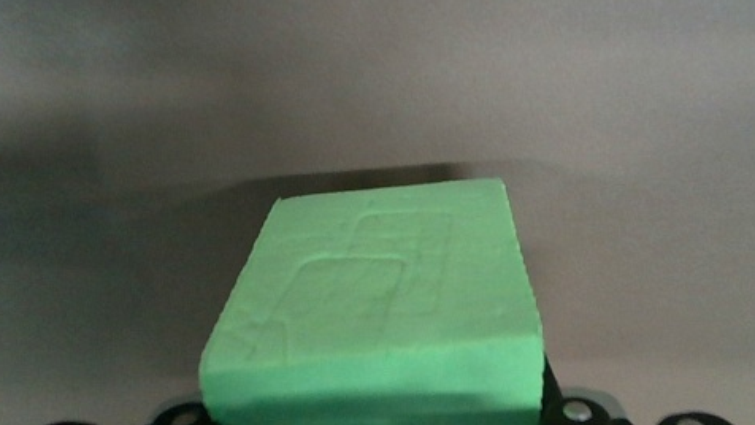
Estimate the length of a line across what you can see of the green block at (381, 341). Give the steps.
Actual size: about 5.8 cm
Edge pixels: (210, 341), (541, 341)
Size in pixels = 541 - 210 = 331 px
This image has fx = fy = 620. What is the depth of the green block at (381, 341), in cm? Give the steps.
Depth = focal length * actual size / size in pixels = 620 * 5.8 / 331 = 10.9 cm
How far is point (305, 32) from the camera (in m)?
0.164
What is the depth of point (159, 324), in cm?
19.7
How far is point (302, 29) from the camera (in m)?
0.163
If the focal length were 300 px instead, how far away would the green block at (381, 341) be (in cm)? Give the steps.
Depth = focal length * actual size / size in pixels = 300 * 5.8 / 331 = 5.3 cm
